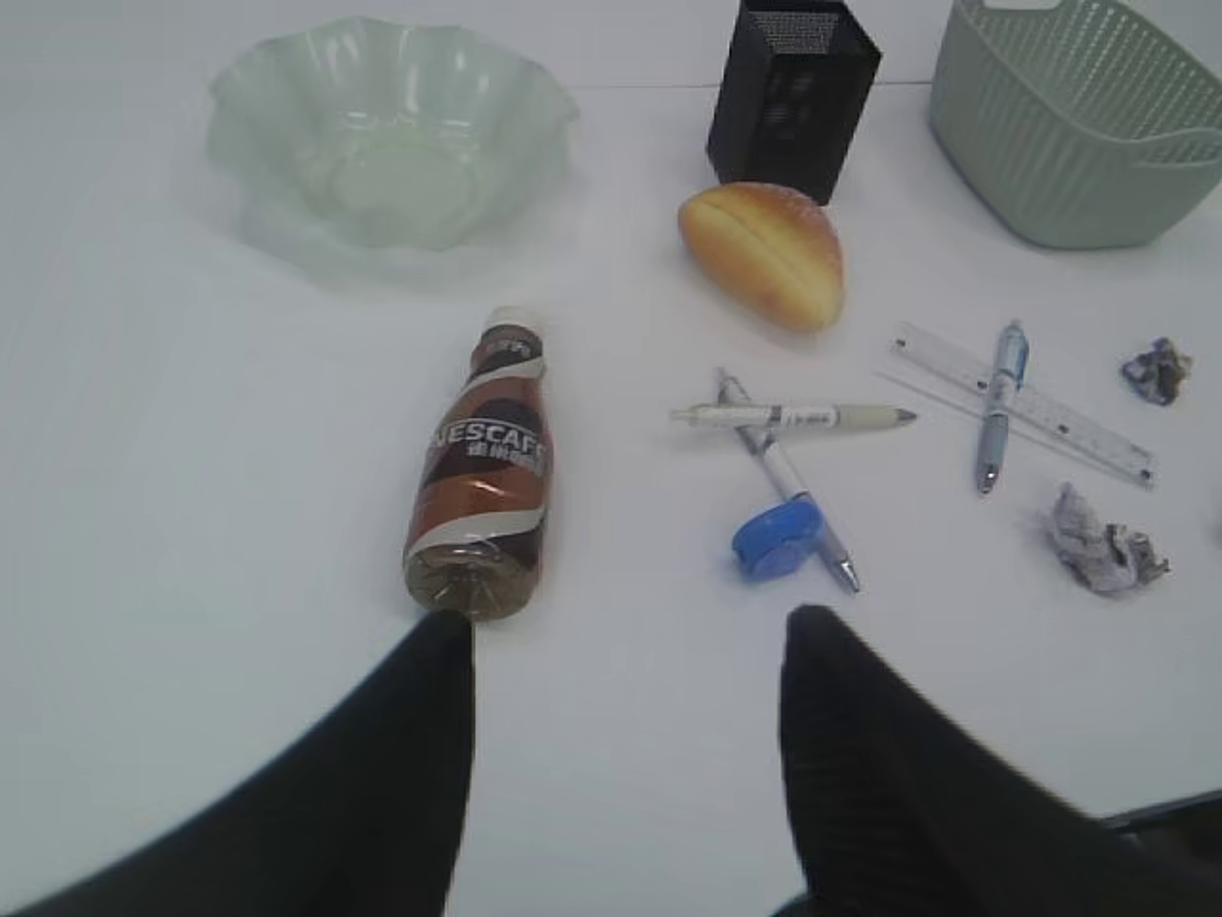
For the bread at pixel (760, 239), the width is 2.7 inches.
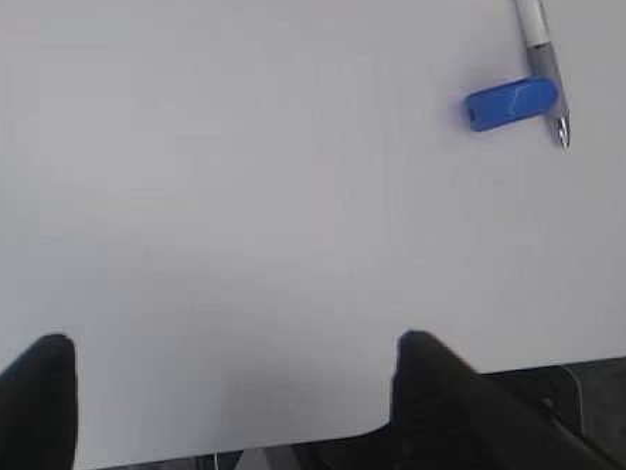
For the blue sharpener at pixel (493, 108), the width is 0.7 inches.
